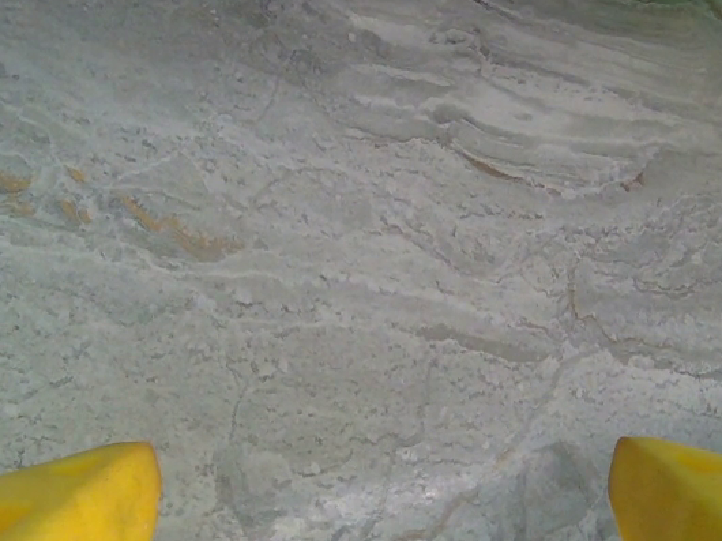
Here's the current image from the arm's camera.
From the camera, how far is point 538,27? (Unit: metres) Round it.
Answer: Roughly 0.19 m
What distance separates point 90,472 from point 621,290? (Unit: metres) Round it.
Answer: Roughly 0.17 m
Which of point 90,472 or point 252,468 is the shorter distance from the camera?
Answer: Point 90,472
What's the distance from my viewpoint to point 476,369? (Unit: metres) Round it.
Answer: Roughly 0.17 m
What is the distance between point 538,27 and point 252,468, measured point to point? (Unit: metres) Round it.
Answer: Roughly 0.17 m
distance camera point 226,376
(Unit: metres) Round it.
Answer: Roughly 0.15 m
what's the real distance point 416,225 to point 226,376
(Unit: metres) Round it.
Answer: Roughly 0.07 m
